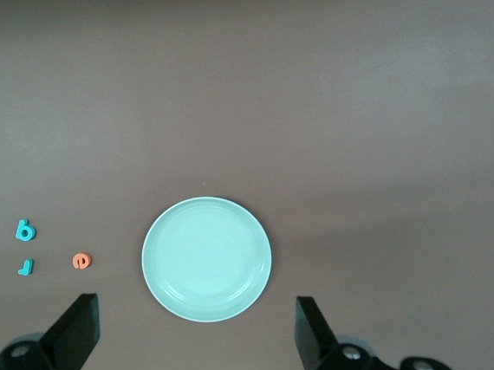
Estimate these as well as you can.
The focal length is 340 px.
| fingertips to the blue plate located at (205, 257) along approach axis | 36.1 cm |
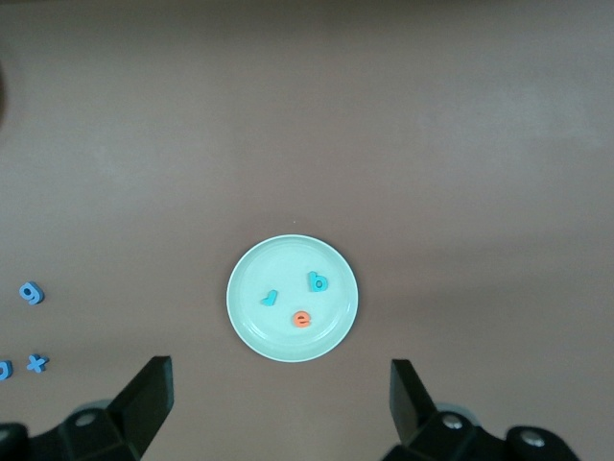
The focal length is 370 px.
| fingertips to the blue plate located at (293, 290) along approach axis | 41.1 cm |
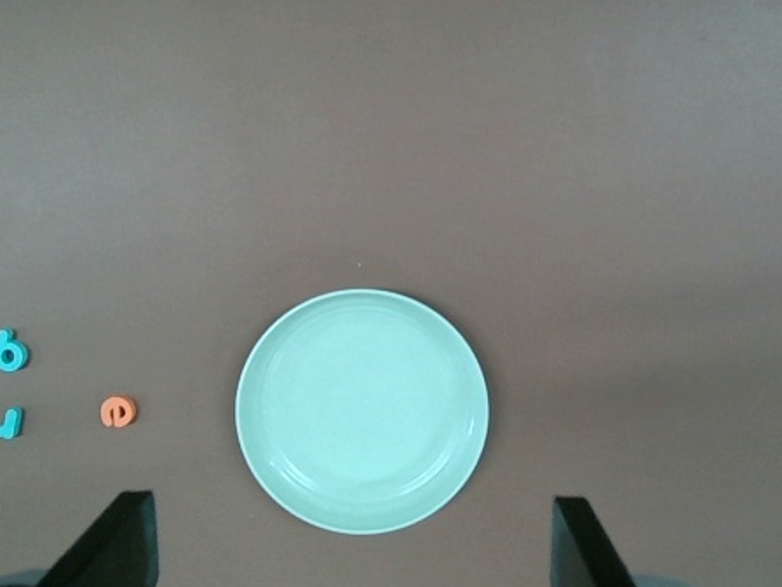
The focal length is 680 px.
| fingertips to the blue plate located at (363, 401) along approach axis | 37.8 cm |
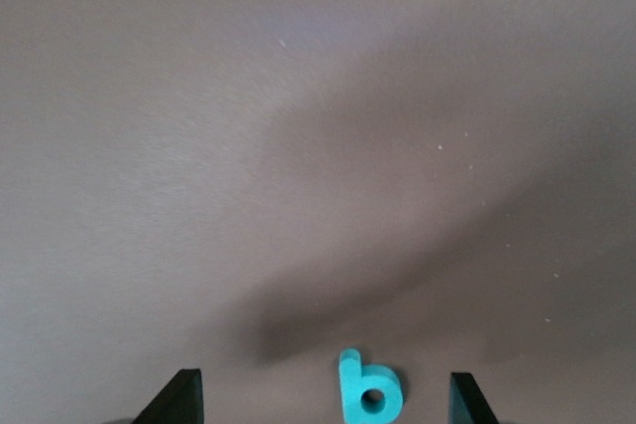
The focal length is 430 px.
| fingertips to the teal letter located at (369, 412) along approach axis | 0.8 cm |
